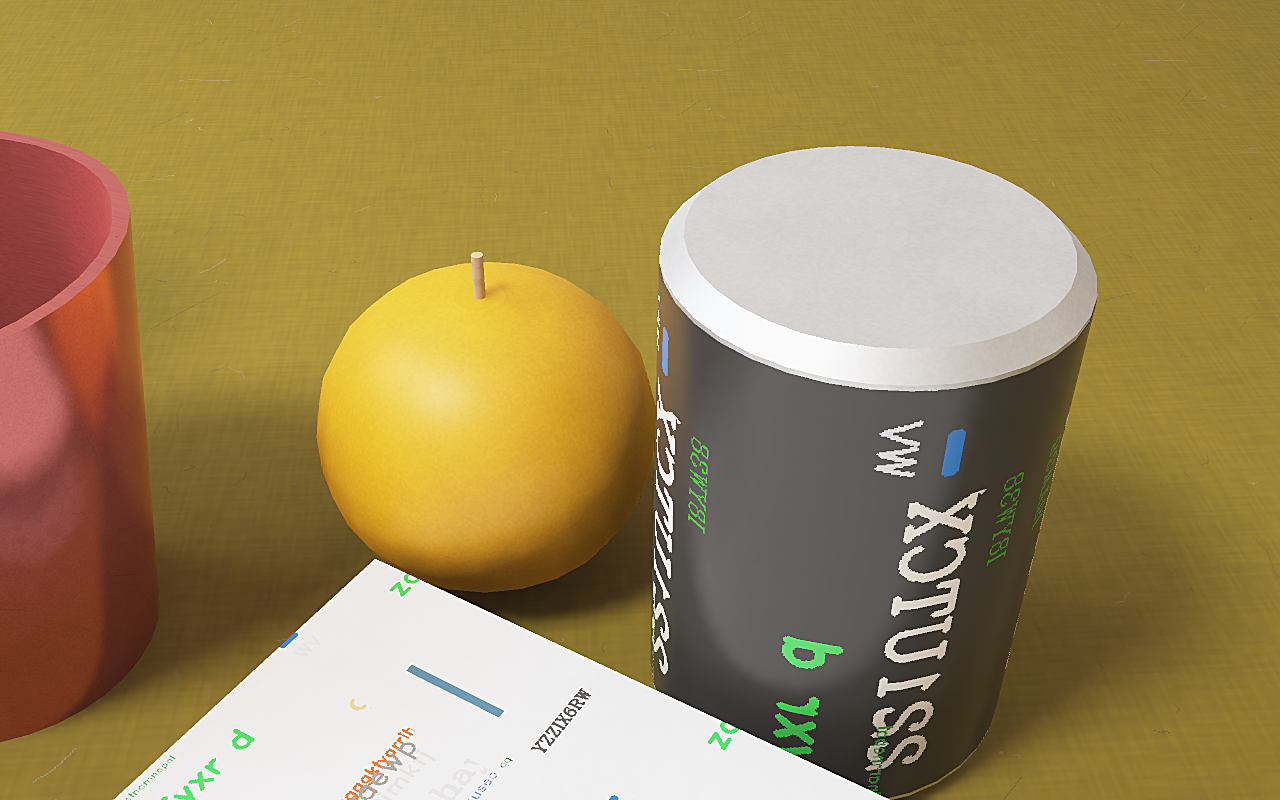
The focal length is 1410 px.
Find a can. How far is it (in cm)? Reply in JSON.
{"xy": [857, 450], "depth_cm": 22.0}
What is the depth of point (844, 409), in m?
0.216
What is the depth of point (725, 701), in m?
0.268
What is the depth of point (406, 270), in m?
0.434
